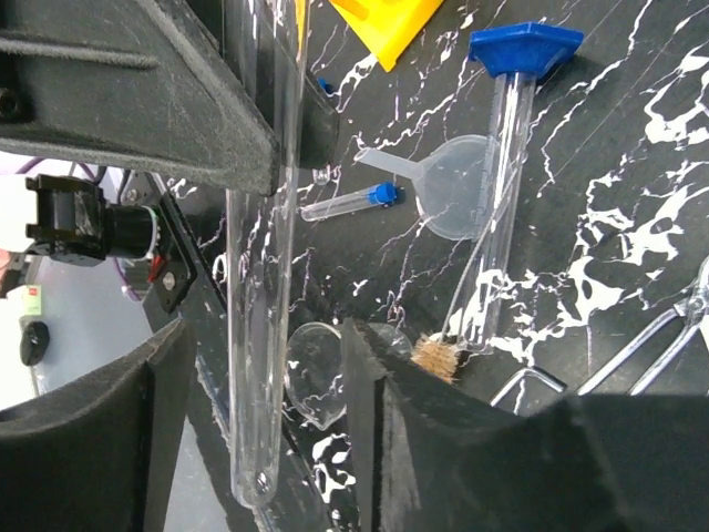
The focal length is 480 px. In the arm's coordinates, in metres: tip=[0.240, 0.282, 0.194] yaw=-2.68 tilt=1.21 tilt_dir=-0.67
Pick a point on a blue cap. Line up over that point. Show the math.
Blue cap: at (530, 47)
Where the gripper would land: (511, 329)
Gap right in the picture ≈ 0.038 m
Gap up in the picture ≈ 0.133 m
Picture right, in the arm's axes = (cos(yaw), sin(yaw)) = (cos(-2.68), sin(-2.68)) = (-0.895, -0.445)
Picture up, in the arm's axes = (-sin(yaw), cos(yaw)) = (0.445, -0.895)
Move = gap right * picture right + gap up * picture up = 0.038 * (-0.895, -0.445) + 0.133 * (0.445, -0.895) = (0.025, -0.136) m
Target = tip + move = (0.240, 0.282) + (0.025, -0.136) = (0.265, 0.146) m
Length of the move = sqrt(0.025^2 + (-0.136)^2) = 0.138 m
Lined up to begin with (within 0.02 m)? 0.138 >= 0.02, so no
